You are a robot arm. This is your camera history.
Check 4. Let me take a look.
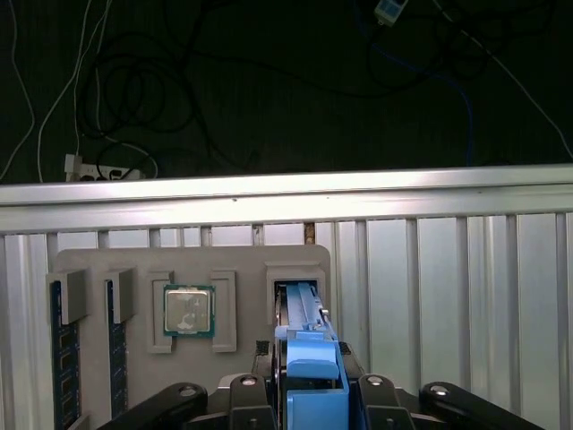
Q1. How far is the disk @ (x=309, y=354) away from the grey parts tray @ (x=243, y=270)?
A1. around 0.150 m

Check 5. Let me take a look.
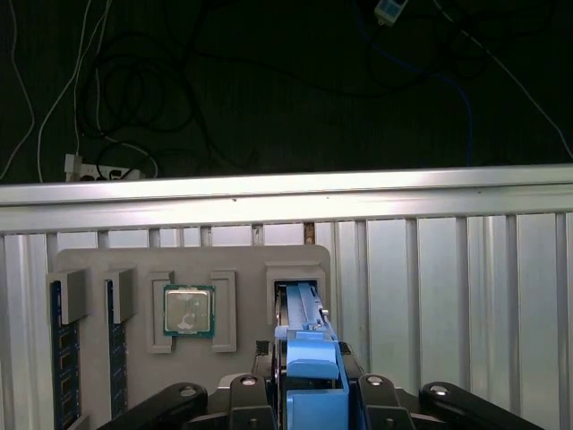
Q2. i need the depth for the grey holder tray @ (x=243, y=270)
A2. around 0.265 m

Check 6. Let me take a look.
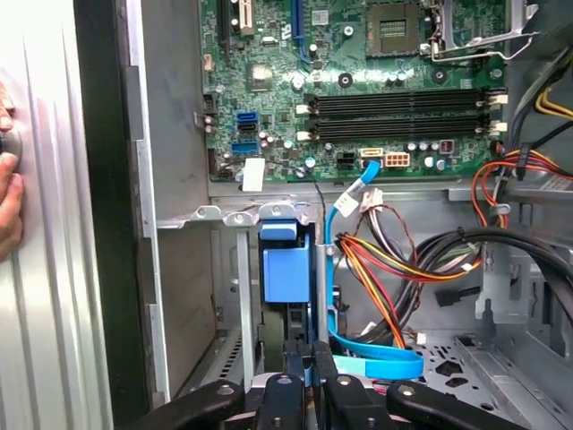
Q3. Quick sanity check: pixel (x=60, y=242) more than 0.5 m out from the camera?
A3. no

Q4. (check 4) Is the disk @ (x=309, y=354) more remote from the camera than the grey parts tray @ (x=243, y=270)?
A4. no

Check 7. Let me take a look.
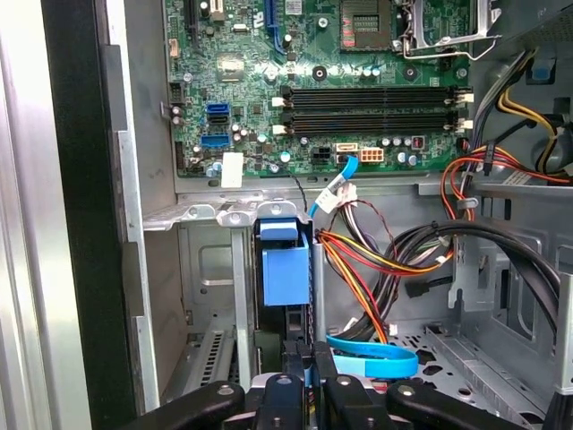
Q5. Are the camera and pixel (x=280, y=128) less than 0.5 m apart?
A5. yes

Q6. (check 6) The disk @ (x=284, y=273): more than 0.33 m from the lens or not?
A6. no

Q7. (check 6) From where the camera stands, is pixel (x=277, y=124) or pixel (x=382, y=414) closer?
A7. pixel (x=382, y=414)

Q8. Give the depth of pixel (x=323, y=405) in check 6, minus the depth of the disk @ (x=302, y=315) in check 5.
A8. -0.056 m

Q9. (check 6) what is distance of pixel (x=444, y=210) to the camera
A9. around 0.306 m

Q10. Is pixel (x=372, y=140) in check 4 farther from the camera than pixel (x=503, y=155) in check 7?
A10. yes

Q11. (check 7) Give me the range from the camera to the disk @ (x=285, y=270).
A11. around 0.160 m

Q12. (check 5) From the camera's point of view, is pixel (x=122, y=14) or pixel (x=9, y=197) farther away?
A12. pixel (x=122, y=14)

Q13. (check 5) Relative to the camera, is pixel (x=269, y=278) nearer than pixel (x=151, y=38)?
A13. yes

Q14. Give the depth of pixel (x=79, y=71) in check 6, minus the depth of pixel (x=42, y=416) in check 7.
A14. -0.176 m

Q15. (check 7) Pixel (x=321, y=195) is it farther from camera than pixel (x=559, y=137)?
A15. no

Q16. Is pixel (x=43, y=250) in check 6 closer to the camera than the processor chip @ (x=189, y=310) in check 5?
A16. no

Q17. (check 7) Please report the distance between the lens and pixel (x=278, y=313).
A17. around 0.167 m

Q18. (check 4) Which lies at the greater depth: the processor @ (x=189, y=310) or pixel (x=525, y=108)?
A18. pixel (x=525, y=108)

